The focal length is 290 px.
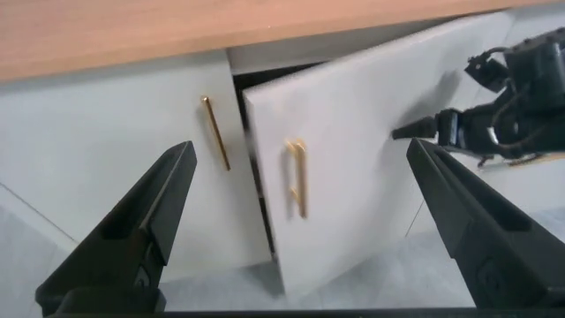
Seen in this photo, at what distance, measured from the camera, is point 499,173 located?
2.426ft

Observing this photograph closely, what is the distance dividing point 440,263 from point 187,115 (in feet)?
3.01

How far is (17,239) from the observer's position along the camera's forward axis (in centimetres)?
50.9

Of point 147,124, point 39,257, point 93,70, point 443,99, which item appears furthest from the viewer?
point 39,257

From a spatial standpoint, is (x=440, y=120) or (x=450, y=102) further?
(x=450, y=102)

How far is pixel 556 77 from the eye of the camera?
0.863 feet

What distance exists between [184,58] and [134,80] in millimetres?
69

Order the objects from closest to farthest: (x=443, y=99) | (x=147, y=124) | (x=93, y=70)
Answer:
(x=93, y=70)
(x=147, y=124)
(x=443, y=99)

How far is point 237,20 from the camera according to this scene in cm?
34.7

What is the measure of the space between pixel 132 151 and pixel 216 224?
0.857ft

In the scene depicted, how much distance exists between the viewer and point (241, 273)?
92.3 cm

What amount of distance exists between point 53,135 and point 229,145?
239 millimetres

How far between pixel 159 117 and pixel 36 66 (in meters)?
0.14

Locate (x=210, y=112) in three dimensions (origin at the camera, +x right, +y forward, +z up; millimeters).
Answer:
(-96, 393, 67)

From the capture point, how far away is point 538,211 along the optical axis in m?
1.02

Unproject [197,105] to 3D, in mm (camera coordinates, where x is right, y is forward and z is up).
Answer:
(-114, 395, 77)

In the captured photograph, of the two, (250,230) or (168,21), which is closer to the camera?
(168,21)

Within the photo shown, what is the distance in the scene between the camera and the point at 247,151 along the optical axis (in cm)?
48.0

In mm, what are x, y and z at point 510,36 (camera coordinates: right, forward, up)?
(335, 413, 182)

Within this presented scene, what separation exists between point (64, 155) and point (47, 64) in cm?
15.2

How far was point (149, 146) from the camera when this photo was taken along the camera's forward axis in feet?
1.42

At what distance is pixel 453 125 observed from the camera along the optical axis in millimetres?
364

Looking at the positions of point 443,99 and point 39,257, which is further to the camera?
point 39,257
